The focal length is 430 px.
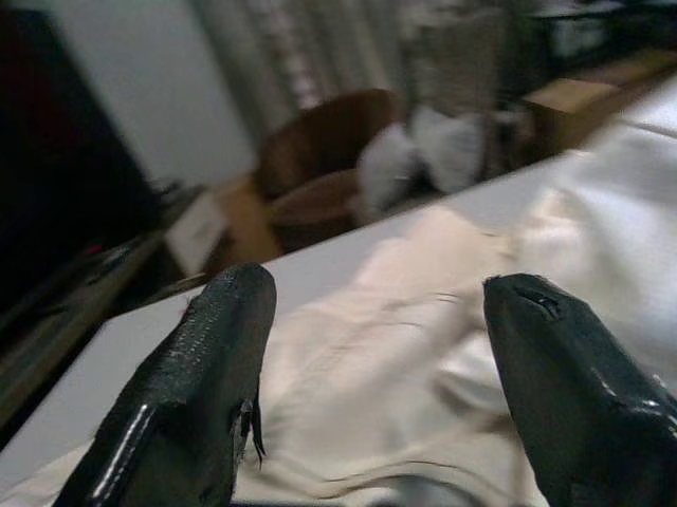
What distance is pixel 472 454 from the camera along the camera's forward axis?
20.4 centimetres

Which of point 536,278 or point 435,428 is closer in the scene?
point 536,278

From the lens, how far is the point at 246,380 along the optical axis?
0.08 metres

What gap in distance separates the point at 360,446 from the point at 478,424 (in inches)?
2.43

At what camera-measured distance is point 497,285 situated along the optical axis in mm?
92

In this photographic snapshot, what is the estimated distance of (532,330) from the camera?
76 millimetres

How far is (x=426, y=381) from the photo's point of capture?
238 millimetres

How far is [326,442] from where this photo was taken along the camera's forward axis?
0.689ft

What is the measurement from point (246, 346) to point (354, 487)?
15.1cm

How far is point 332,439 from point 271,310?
0.14m

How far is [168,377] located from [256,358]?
0.081 ft

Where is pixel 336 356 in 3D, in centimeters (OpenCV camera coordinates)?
(-0.2, 5.9, 25.0)

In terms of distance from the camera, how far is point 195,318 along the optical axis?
0.07 metres

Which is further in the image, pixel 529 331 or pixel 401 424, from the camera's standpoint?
pixel 401 424

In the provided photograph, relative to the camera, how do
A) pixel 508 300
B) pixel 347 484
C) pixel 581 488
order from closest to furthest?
pixel 581 488
pixel 508 300
pixel 347 484

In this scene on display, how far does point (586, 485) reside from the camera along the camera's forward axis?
0.07m

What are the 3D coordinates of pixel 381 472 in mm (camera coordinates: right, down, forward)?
(19, 101, 199)

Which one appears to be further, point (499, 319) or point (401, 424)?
point (401, 424)

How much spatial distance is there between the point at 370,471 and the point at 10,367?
1.02 metres

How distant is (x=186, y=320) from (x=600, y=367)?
0.07 meters

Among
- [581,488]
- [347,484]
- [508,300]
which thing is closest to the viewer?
[581,488]

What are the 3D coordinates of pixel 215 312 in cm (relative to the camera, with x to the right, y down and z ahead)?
(-2.2, 1.0, 7.5)

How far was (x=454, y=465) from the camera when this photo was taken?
20.0cm
